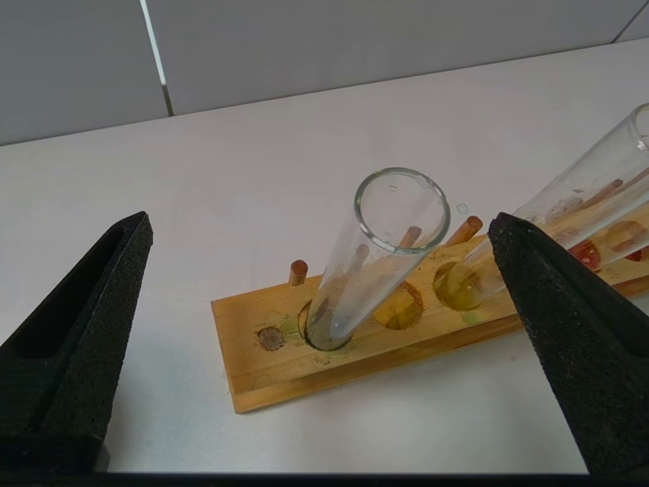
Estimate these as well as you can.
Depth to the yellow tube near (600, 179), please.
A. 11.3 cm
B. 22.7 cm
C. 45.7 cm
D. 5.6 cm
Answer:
A. 11.3 cm
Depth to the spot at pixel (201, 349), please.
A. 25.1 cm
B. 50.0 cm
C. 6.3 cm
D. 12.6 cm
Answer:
A. 25.1 cm
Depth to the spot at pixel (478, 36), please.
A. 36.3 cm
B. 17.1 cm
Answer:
A. 36.3 cm
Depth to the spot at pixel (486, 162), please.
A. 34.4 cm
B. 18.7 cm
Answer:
A. 34.4 cm
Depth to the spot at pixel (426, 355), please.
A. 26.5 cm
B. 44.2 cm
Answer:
A. 26.5 cm
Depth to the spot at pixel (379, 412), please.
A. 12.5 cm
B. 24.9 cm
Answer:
B. 24.9 cm
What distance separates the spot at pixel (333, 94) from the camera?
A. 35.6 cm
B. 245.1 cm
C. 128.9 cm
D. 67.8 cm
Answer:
A. 35.6 cm
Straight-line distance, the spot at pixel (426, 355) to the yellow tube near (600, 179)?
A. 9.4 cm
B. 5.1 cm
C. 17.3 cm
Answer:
C. 17.3 cm
